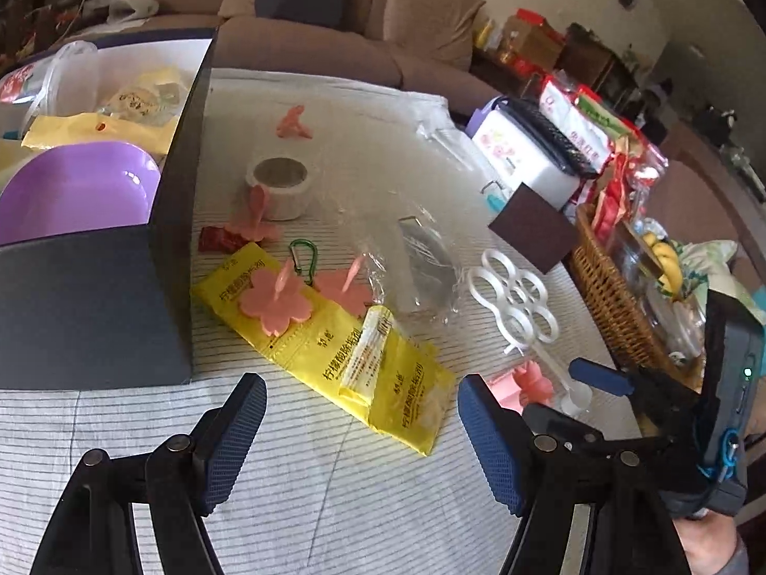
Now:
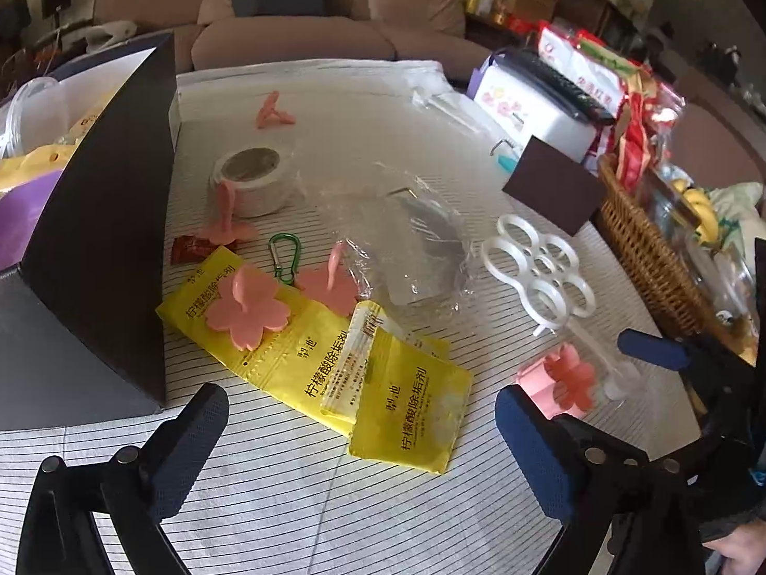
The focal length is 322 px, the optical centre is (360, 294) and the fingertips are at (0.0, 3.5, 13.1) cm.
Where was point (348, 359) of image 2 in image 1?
[365, 350]
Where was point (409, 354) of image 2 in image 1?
[411, 352]
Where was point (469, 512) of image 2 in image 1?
[447, 490]
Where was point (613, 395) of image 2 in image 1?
[569, 409]
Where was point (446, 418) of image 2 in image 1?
[434, 408]
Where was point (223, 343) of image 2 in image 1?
[253, 327]
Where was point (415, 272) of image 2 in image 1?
[418, 287]
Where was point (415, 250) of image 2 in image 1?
[418, 270]
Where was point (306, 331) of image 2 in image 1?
[325, 325]
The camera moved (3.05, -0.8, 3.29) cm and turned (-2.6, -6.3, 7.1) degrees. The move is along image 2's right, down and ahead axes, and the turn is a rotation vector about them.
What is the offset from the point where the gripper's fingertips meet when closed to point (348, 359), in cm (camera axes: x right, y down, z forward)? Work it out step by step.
Same point in image 1: (365, 350)
Lens distortion: small
With the camera's turn undone = (365, 350) rotated by (2.6, 6.3, -7.1) degrees = (406, 332)
Disparity in x = 406 − 348 = 58 px
Pixels from centre = 406 − 360 = 46 px
Depth = (focal length × move right − pixels from centre × move ahead) / disparity = (322 × 3.05 − 46 × 3.29) / 58 = (982.1 − 151.34) / 58 = 830.76 / 58 = 14.3 cm
Right of the camera = (x − centre x) × depth / focal length = (348 − 360) × 14.3 / 322 = -0.5 cm
Down from the camera = (y − centre y) × depth / focal length = (359 − 294) × 14.3 / 322 = 2.9 cm
From the fingertips = (right, down, depth) − fingertips = (-0.5, 2.9, 14.3) − (0.0, 3.5, 13.1) = (-0.5, -0.6, 1.2) cm
If I closed now, would that point be between the fingertips? maybe
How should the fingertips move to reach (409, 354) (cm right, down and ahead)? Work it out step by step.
Same point in image 1: (411, 352)
Lens distortion: small
With the camera's turn undone = (411, 352) rotated by (2.6, 6.3, -7.1) degrees = (454, 329)
Disparity in x = 454 − 409 = 45 px
Pixels from centre = 454 − 360 = 94 px
Depth = (focal length × move right − pixels from centre × move ahead) / disparity = (322 × 3.05 − 94 × 3.29) / 45 = (982.1 − 309.26) / 45 = 672.84 / 45 = 15.0 cm
Right of the camera = (x − centre x) × depth / focal length = (409 − 360) × 15.0 / 322 = 2.3 cm
Down from the camera = (y − centre y) × depth / focal length = (354 − 294) × 15.0 / 322 = 2.8 cm
From the fingertips = (right, down, depth) − fingertips = (2.3, 2.8, 15.0) − (0.0, 3.5, 13.1) = (2.3, -0.7, 1.9) cm
If I closed now, would that point be between the fingertips? no
